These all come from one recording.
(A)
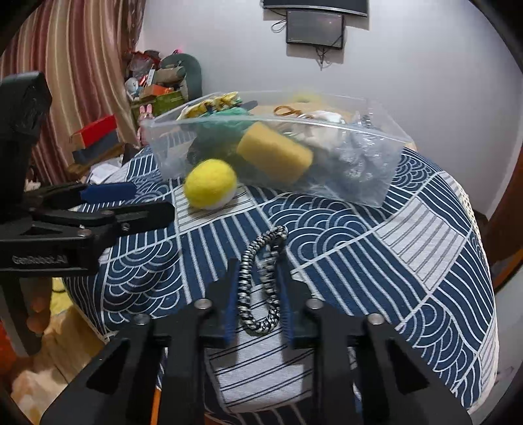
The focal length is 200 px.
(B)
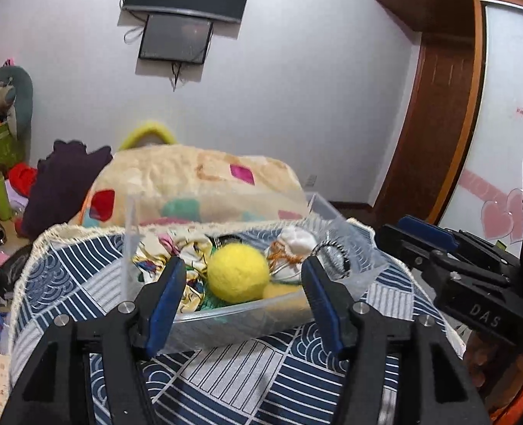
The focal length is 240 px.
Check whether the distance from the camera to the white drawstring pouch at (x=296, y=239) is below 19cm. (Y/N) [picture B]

N

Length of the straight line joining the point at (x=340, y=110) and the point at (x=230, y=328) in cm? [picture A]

About 29.2cm

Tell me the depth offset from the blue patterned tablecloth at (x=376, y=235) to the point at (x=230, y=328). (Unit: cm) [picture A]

About -7.0cm

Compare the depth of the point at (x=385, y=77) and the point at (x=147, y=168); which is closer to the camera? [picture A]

The point at (x=147, y=168)

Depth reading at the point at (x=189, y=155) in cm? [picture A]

About 19.5cm

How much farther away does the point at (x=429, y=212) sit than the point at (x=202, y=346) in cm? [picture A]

About 7.8cm

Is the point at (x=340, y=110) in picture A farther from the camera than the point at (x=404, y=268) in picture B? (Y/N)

N

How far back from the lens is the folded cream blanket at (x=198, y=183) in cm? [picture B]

About 65.6cm

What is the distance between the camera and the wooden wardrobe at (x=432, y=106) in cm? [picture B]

About 157.3cm

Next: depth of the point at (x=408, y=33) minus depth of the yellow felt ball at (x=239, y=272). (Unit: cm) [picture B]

About 132.8cm

